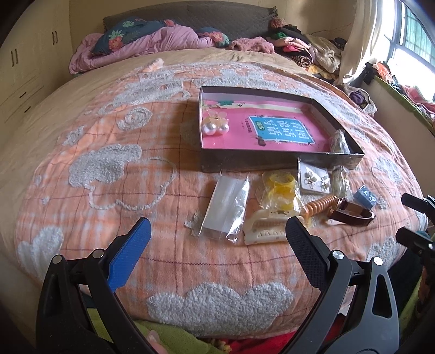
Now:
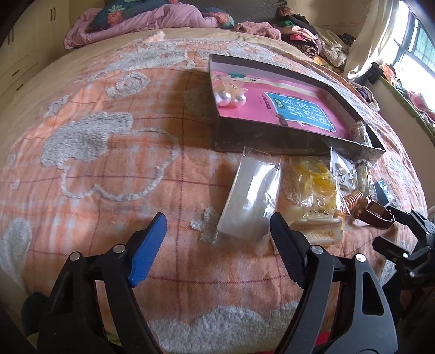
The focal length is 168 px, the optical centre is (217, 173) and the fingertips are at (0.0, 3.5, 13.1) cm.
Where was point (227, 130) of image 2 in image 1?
[210, 157]
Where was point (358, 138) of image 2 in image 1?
[334, 147]
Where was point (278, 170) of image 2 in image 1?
[246, 184]
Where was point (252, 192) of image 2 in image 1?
[225, 200]
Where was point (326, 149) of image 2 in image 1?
[296, 162]
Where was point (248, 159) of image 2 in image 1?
[224, 178]
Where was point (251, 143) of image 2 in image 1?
[230, 165]
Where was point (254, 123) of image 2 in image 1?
[230, 150]
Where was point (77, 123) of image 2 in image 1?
[96, 152]
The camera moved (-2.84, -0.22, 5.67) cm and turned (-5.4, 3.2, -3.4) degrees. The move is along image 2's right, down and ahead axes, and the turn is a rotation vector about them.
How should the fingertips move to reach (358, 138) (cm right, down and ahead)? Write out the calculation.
Same point in image 1: (334, 147)
Lens distortion: too large to triangulate
Depth by eye ≈ 19.5 cm
Right of the camera ≈ 22.8 cm
Down from the camera ≈ -5.7 cm
Offset = (right, down, depth) - fingertips = (22.8, -5.7, 19.5) - (0.0, 3.5, 13.1) = (22.8, -9.2, 6.4) cm
Between the fingers? no
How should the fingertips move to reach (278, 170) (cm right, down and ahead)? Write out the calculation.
Same point in image 1: (246, 184)
Lens distortion: small
Without the rotation = (246, 184) rotated by (5.4, -3.2, 3.4) degrees = (236, 170)
Shift in x = 236 - 278 = -42 px
Pixels from centre = 236 - 217 = 19 px
Depth = (focal length * move right - pixels from centre * move ahead) / shift = (168 * (-2.84) - 19 * 5.67) / (-42) = (-477.12 - 107.73) / (-42) = -584.85 / (-42) = 13.9 cm
Right of the camera ≈ 5.3 cm
Down from the camera ≈ -0.3 cm
Offset = (right, down, depth) - fingertips = (5.3, -0.3, 13.9) - (0.0, 3.5, 13.1) = (5.3, -3.8, 0.8) cm
Between the fingers? no
